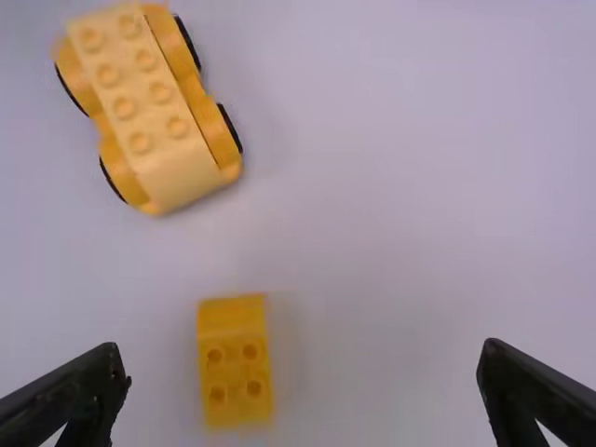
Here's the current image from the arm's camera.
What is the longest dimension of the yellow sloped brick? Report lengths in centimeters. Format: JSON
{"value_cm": 5.6}
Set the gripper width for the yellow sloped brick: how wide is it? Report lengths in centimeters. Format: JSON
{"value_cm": 3.1}
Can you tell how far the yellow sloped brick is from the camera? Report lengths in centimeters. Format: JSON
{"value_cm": 16.0}
